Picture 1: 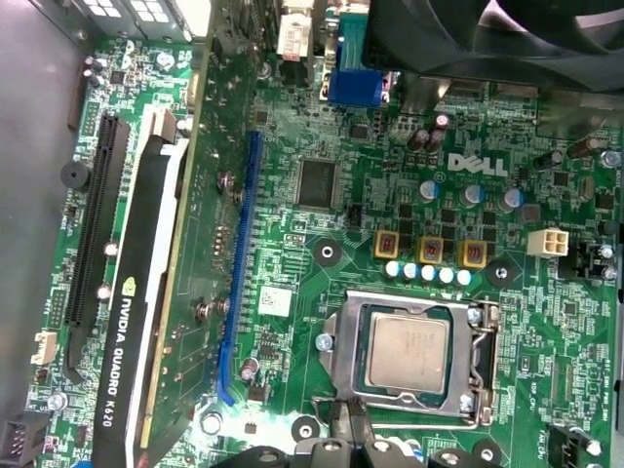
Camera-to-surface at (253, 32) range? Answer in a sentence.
The camera is separated from the surface at (253, 32) by 14.0 cm.
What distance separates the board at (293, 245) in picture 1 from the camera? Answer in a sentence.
Looking through the camera, the board at (293, 245) in picture 1 is about 16.7 cm away.
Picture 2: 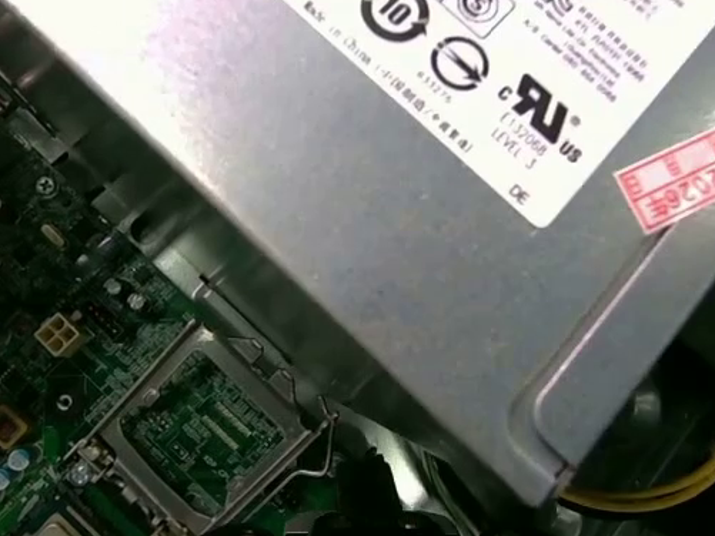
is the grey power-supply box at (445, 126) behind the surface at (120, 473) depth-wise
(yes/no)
No
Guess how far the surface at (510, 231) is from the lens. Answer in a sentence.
Measured from the camera, the surface at (510, 231) is 5.4 cm away.
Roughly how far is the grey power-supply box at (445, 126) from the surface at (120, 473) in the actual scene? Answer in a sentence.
The 3D distance between the grey power-supply box at (445, 126) and the surface at (120, 473) comes to 16.1 cm.
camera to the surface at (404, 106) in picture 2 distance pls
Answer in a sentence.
From the lens, the surface at (404, 106) in picture 2 is about 5.4 cm away.
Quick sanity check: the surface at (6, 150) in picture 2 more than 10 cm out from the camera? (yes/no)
Yes
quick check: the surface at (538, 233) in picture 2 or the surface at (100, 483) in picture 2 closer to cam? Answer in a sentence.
Out of the surface at (538, 233) in picture 2 and the surface at (100, 483) in picture 2, closest to the camera is the surface at (538, 233) in picture 2.
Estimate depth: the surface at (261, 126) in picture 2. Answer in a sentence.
The distance from the camera to the surface at (261, 126) in picture 2 is 5.2 cm.
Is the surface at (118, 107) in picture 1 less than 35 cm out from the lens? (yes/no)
Yes
